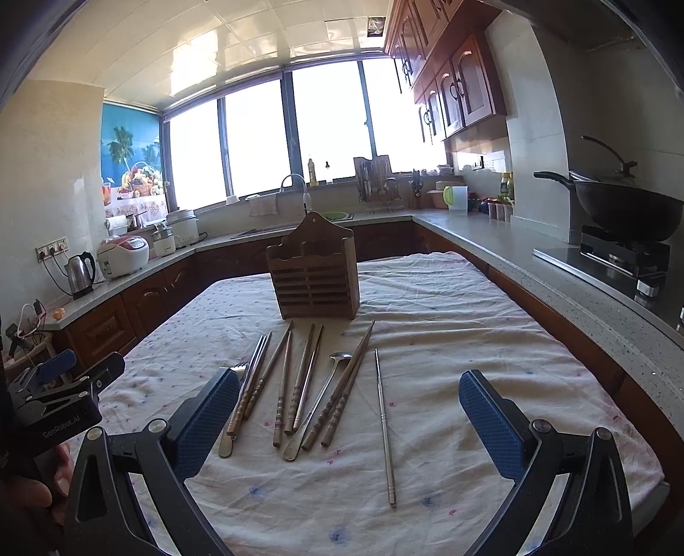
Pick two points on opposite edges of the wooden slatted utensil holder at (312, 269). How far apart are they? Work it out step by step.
Actual size ≈ 19.0 cm
Edge pixels: (306, 215), (316, 317)
Size in the image = √((316 - 306)² + (317 - 215)²) = 102 px
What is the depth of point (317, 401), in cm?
27.0
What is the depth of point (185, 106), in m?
1.720
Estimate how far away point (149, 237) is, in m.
1.530
